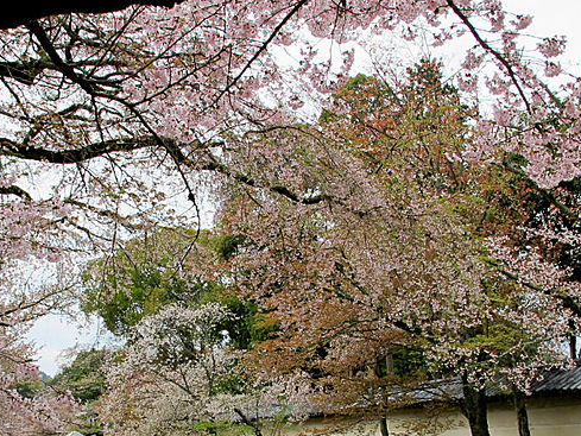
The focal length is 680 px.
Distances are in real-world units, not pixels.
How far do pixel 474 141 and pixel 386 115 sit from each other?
120 inches

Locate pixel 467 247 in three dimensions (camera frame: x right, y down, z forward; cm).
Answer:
(297, 53, 1180)

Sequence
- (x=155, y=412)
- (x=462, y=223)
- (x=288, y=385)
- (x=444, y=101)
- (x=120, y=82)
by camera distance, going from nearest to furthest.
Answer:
(x=120, y=82) → (x=462, y=223) → (x=444, y=101) → (x=288, y=385) → (x=155, y=412)

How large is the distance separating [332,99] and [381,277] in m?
6.42

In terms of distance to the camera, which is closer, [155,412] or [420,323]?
[420,323]

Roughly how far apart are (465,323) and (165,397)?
15785 mm

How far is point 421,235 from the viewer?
27.2 ft

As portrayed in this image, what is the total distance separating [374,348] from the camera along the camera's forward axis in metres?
16.8

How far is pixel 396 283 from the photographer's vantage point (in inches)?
559

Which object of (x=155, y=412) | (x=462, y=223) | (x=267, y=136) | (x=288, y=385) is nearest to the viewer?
(x=267, y=136)

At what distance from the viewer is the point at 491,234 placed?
1608cm

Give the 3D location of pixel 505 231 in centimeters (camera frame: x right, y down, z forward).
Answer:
(500, 35, 1648)

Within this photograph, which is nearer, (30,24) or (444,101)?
(30,24)

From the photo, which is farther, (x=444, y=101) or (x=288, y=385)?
(x=288, y=385)

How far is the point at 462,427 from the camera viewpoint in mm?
19989

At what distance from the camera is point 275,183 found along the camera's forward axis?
7.35m

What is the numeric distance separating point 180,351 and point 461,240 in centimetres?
1837

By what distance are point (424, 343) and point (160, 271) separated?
7.15m

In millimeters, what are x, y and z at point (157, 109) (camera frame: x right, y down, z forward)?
(-1287, -1032, 6619)

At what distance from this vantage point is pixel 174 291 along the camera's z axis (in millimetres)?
25153

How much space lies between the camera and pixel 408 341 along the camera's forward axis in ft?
50.0

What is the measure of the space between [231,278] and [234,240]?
35.6 ft

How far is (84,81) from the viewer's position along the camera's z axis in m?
5.21
